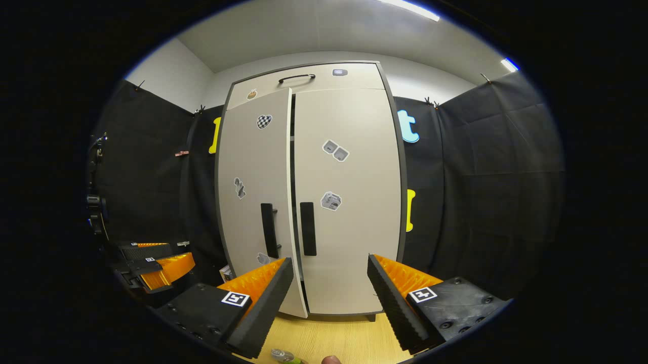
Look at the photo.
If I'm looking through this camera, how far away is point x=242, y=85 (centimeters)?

Around 41 cm

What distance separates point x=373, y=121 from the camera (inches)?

Around 14 in

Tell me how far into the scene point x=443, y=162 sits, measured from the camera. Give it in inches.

Around 37 in

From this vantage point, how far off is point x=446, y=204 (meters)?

Around 0.90 m

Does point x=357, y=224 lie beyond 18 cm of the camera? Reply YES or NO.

YES

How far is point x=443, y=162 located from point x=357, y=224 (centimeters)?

Around 102 cm

